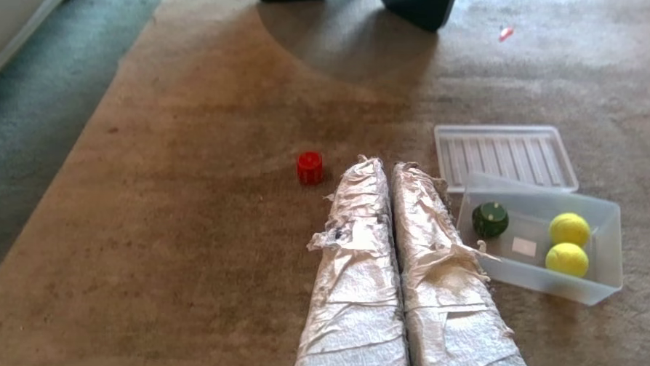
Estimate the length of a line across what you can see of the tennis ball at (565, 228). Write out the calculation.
Real size ≈ 6.5 cm
Edges: (550, 227), (589, 230)
Size in the image = √((589 − 550)² + (230 − 227)²) = 39 px
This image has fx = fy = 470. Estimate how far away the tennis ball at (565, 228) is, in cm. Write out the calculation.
Distance = focal length × real size ÷ size in the image = 470 × 6.5 ÷ 39 = 78.3 cm
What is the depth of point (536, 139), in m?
1.01
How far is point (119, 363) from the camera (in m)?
0.72
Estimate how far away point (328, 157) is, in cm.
98.1
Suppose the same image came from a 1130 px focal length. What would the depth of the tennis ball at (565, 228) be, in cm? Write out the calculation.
Distance = focal length × real size ÷ size in the image = 1130 × 6.5 ÷ 39 = 188.3 cm
